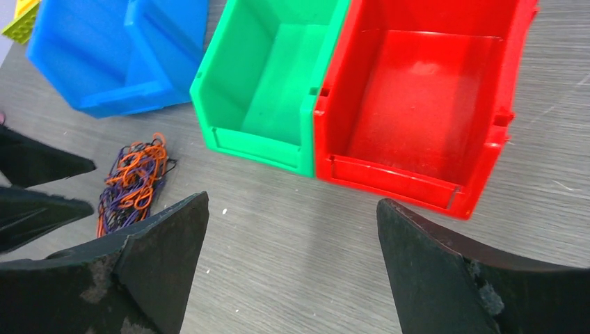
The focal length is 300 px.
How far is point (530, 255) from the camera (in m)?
0.22
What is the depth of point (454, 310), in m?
0.08
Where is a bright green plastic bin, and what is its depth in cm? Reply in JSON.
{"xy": [254, 90], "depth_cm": 33.5}
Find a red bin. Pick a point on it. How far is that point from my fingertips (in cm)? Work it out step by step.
Where the fingertips would meet: pixel (290, 202), depth ~ 14.9 cm
Red bin: pixel (415, 115), depth ~ 27.0 cm
Ahead = object depth - fingertip depth = 27.0 - 14.9 = 12.1 cm
Right of the fingertips ~ 11.0 cm
Down from the fingertips ~ -6.5 cm
Total distance = sqrt(ahead**2 + right**2 + down**2) = sqrt(12.1**2 + 11.0**2 + (-6.5)**2) = 17.6 cm
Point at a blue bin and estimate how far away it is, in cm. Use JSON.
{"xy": [115, 49], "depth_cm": 40.9}
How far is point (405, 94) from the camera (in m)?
0.28
